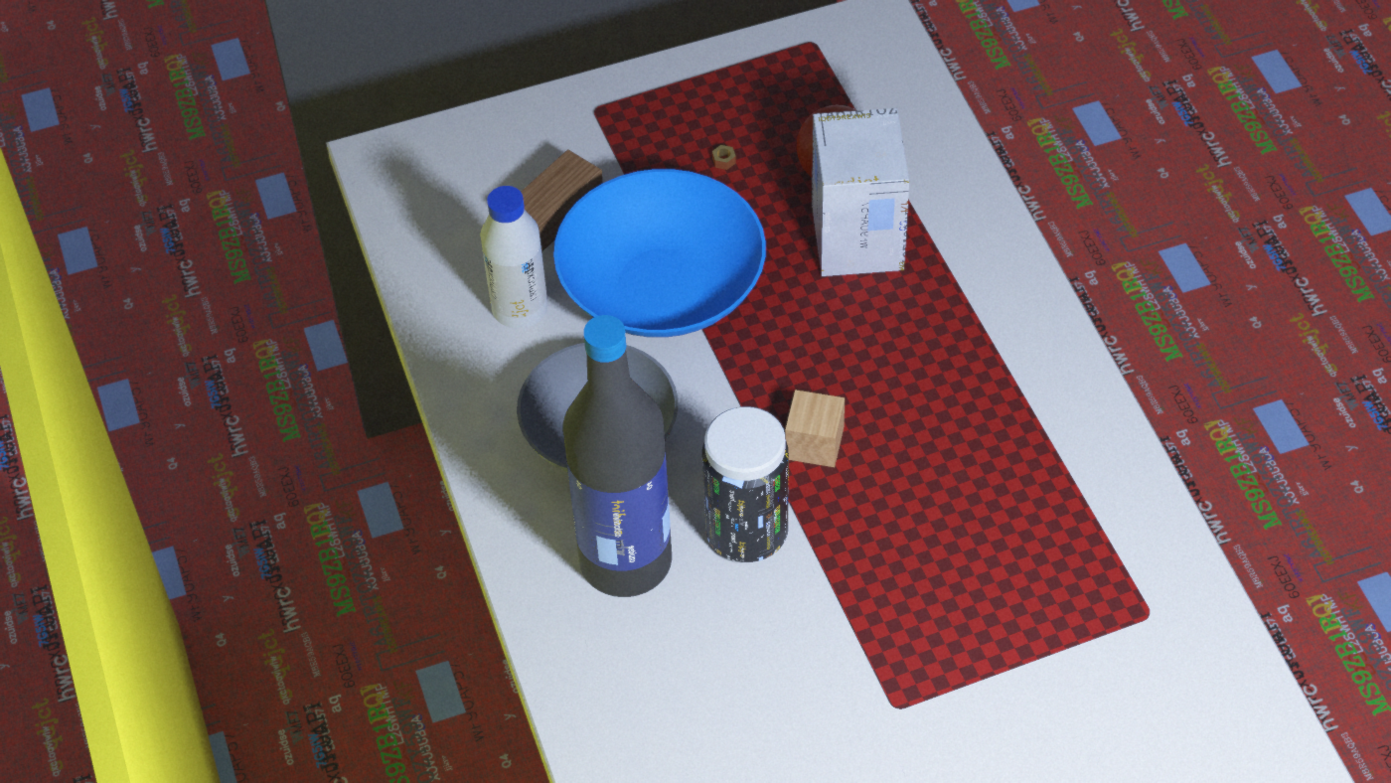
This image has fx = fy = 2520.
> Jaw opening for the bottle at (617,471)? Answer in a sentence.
For the bottle at (617,471), the width is 7 centimeters.
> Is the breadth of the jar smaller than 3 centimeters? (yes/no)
No.
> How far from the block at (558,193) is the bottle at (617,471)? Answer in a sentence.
Measured in 3D, the distance from the bottle at (617,471) to the block at (558,193) is 43 centimeters.
